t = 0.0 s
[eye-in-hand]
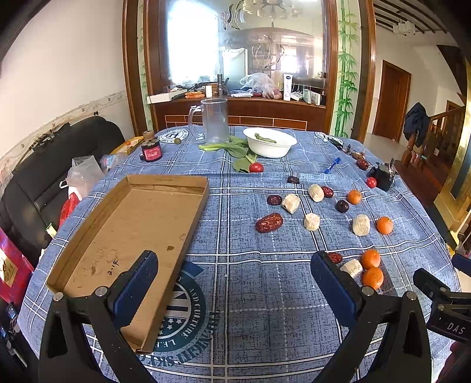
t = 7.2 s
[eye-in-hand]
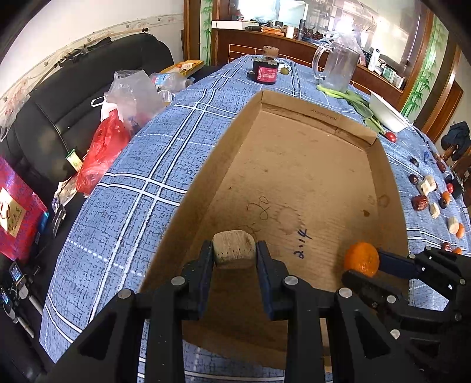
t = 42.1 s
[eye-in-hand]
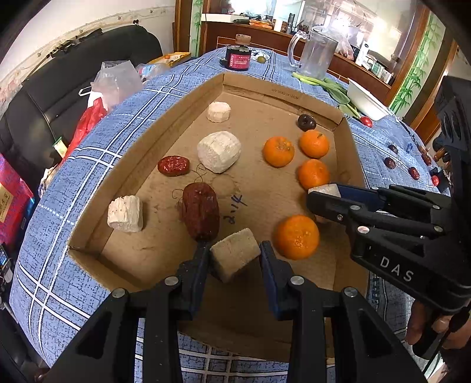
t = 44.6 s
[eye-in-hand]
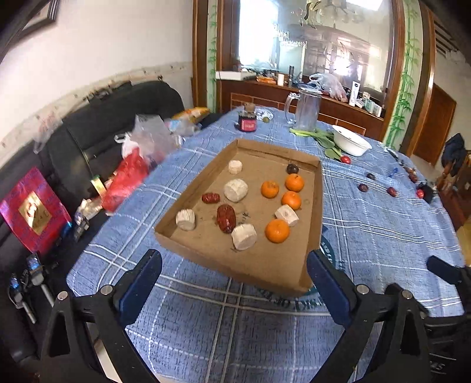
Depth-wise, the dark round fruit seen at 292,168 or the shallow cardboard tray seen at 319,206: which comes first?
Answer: the shallow cardboard tray
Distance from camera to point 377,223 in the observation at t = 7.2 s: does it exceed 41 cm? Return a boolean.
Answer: false
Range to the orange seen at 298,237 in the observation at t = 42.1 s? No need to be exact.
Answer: about 12 cm
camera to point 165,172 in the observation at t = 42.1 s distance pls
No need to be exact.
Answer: about 15 cm
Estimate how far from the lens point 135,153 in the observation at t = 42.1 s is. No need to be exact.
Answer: about 14 cm
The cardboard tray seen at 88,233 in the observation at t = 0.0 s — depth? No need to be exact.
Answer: about 25 cm
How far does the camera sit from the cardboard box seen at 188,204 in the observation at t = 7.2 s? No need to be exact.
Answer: about 13 cm
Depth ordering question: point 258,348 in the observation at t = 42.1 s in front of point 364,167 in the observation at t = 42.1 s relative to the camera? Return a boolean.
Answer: true
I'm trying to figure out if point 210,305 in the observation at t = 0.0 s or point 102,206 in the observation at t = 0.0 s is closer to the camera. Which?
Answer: point 210,305 in the observation at t = 0.0 s
